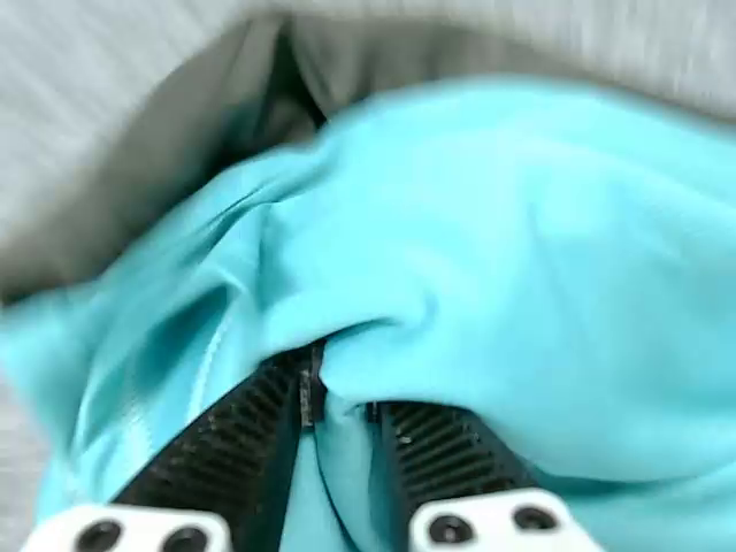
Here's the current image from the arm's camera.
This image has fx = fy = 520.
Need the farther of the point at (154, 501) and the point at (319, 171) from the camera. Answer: the point at (319, 171)
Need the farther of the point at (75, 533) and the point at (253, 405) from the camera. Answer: the point at (253, 405)
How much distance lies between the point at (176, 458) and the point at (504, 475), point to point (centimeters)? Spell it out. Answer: six centimetres
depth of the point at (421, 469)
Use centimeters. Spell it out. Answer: nine centimetres
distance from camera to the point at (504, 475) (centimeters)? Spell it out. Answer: nine centimetres
